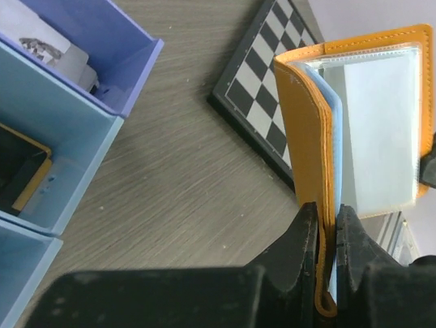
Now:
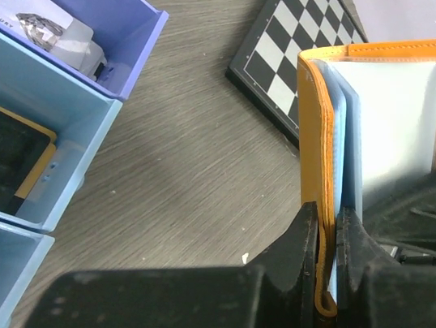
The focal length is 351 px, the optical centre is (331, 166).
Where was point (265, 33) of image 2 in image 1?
[244, 63]
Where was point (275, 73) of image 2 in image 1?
[254, 99]
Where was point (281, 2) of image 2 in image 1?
[258, 35]
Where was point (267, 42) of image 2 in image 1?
[246, 71]
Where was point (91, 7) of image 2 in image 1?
[89, 34]
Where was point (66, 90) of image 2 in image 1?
[70, 107]
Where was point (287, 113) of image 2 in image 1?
[265, 137]
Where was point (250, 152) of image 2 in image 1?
[230, 173]
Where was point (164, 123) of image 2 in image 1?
[150, 143]
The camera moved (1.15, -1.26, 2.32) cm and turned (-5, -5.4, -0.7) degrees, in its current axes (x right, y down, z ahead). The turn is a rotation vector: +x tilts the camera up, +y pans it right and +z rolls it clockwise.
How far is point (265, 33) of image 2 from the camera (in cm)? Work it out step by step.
Match in image 1: (244, 63)
Lens distortion: small
Corrected for the turn = (244, 63) rotated by (5, 5.4, 0.7) degrees = (278, 30)
Disparity in x = 278 - 265 = 13 px
Pixels from centre = 278 - 331 = -53 px
Depth = (focal length * move right - pixels from centre * move ahead) / disparity = (351 * 1.15 - (-53) * 2.32) / 13 = (403.65 - (-122.96)) / 13 = 526.61 / 13 = 40.5 cm
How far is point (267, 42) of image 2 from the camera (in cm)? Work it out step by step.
Match in image 1: (246, 71)
Lens distortion: small
Corrected for the turn = (246, 71) rotated by (5, 5.4, 0.7) degrees = (280, 38)
Disparity in x = 280 - 267 = 13 px
Pixels from centre = 280 - 331 = -51 px
Depth = (focal length * move right - pixels from centre * move ahead) / disparity = (351 * 1.15 - (-51) * 2.32) / 13 = (403.65 - (-118.32)) / 13 = 521.97 / 13 = 40.2 cm
